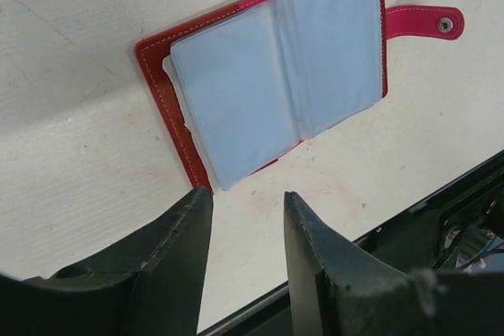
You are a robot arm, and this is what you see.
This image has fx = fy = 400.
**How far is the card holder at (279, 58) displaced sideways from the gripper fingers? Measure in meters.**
right: 0.015 m

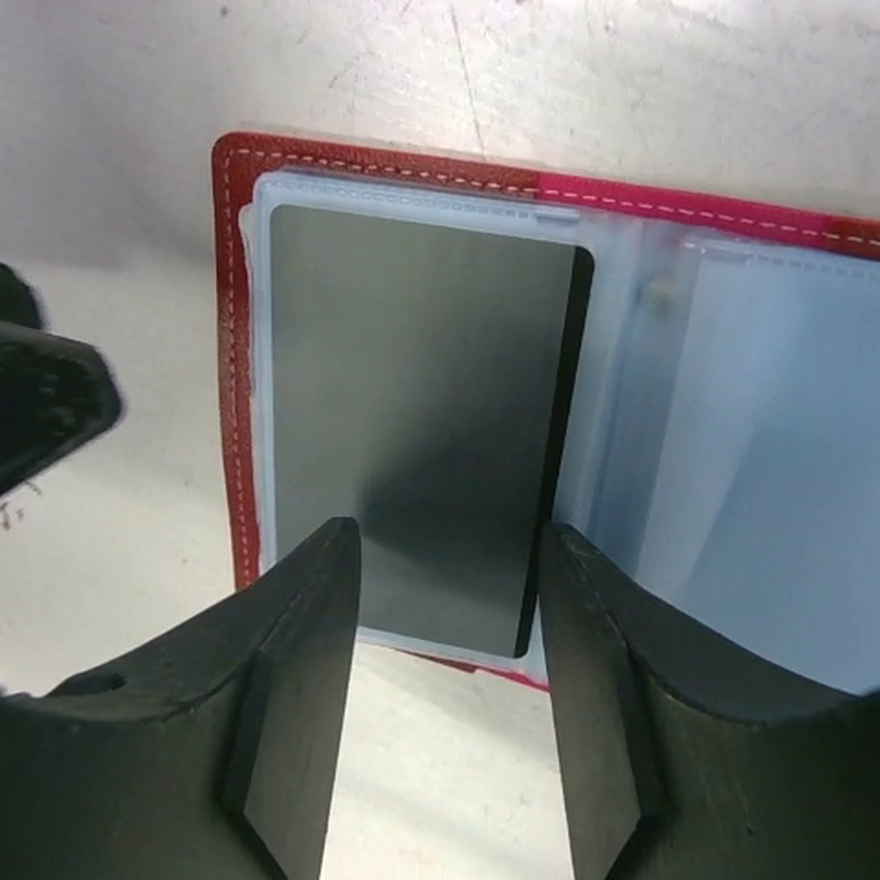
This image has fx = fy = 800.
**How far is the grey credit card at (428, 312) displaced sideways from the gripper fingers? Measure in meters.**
left: 0.003 m

